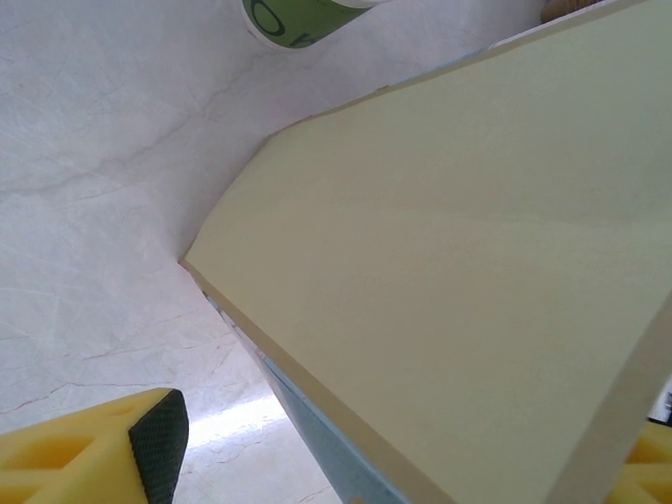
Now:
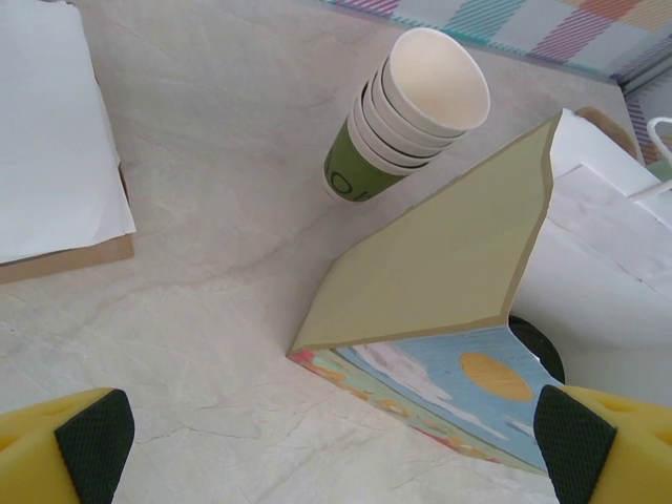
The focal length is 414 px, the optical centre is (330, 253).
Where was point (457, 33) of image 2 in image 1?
out of view
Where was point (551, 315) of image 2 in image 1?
hidden
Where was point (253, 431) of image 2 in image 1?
[165, 374]
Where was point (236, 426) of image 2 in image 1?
[142, 373]
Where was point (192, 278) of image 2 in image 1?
[42, 181]
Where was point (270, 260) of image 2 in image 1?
[166, 146]
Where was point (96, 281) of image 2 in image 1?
out of view
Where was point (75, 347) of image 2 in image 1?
out of view
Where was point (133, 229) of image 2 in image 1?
out of view
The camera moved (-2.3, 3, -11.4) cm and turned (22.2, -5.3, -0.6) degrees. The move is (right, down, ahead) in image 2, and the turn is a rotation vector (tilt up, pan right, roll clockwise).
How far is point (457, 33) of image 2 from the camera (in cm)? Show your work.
Same point in image 1: out of view, so can't triangulate
Depth by eye ≈ 61.5 cm
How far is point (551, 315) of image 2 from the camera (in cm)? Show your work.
Same point in image 1: hidden, so can't triangulate
Depth by eye ≈ 32.8 cm
